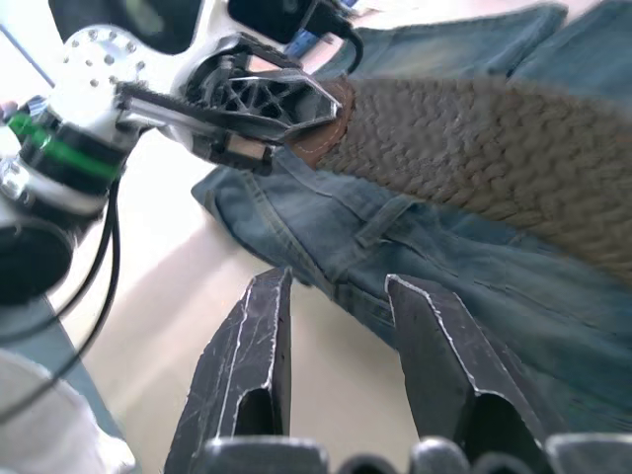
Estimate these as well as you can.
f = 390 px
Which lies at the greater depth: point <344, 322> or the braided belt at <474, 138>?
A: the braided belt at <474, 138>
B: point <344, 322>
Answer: B
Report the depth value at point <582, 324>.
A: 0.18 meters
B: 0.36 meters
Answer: A
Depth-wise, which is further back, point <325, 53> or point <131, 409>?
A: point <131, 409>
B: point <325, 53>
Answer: B
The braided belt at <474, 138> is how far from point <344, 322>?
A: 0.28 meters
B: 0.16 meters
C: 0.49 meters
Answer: B
